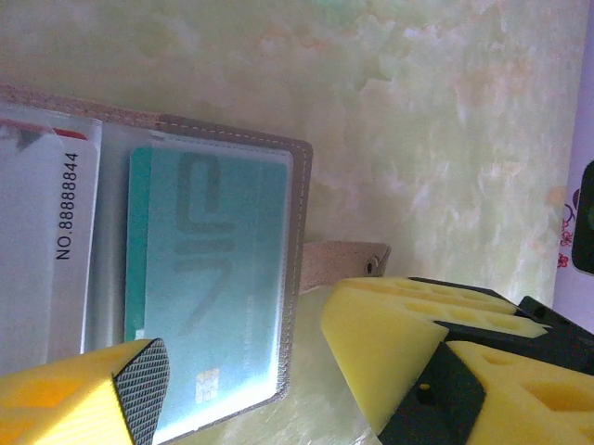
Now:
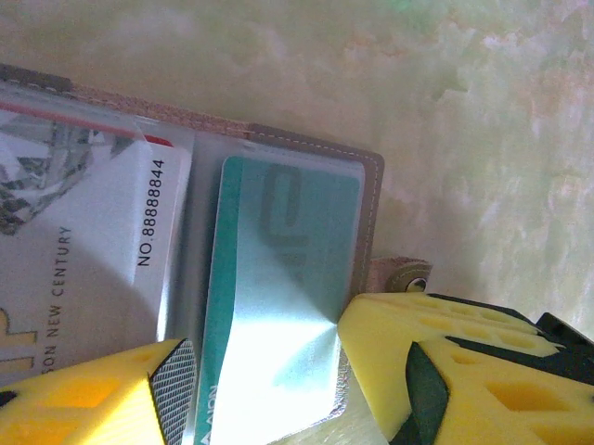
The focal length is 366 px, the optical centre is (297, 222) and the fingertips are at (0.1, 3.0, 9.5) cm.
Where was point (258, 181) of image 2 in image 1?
[171, 170]
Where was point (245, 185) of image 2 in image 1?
[156, 175]
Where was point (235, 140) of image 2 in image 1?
[143, 131]
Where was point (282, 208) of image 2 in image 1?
[201, 196]
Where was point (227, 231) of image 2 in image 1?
[141, 221]
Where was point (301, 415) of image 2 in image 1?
[240, 399]
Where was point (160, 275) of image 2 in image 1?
[82, 268]
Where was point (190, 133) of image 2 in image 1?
[97, 124]
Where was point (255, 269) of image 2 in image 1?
[175, 257]
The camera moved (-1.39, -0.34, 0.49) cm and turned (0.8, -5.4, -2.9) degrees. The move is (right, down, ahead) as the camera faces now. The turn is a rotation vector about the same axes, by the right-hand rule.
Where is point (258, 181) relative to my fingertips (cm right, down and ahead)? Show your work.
Match in image 1: (171, 170)
Lens distortion: small
Corrected for the turn = (171, 170) rotated by (-0.8, 5.4, 2.9) degrees = (211, 171)
Disparity in x = 211 - 258 = -47 px
Pixels from centre = 211 - 297 = -86 px
Depth = (focal length * move right - pixels from centre * move ahead) / disparity = (366 * (-1.39) - (-86) * 0.49) / (-47) = (-508.74 - (-42.14)) / (-47) = -466.6 / (-47) = 9.9 cm
Right of the camera = (x - centre x) * depth / focal length = (258 - 297) * 9.9 / 366 = -1.1 cm
Down from the camera = (y - centre y) * depth / focal length = (181 - 222) * 9.9 / 366 = -1.1 cm
From the fingertips = (right, down, depth) - fingertips = (-1.1, -1.1, 9.9) - (0.1, 3.0, 9.5) = (-1.2, -4.1, 0.4) cm
Would closing now pinch that exact spot? no
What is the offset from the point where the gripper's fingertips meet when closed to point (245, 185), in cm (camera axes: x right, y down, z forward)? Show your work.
Match in image 1: (156, 175)
Lens distortion: small
Corrected for the turn = (156, 175) rotated by (-0.8, 5.4, 2.9) degrees = (197, 176)
Disparity in x = 197 - 245 = -48 px
Pixels from centre = 197 - 297 = -100 px
Depth = (focal length * move right - pixels from centre * move ahead) / disparity = (366 * (-1.39) - (-100) * 0.49) / (-48) = (-508.74 - (-49)) / (-48) = -459.74 / (-48) = 9.6 cm
Right of the camera = (x - centre x) * depth / focal length = (245 - 297) * 9.6 / 366 = -1.4 cm
Down from the camera = (y - centre y) * depth / focal length = (185 - 222) * 9.6 / 366 = -1.0 cm
From the fingertips = (right, down, depth) - fingertips = (-1.4, -1.0, 9.6) - (0.1, 3.0, 9.5) = (-1.5, -4.0, 0.1) cm
Would closing now pinch that exact spot? no
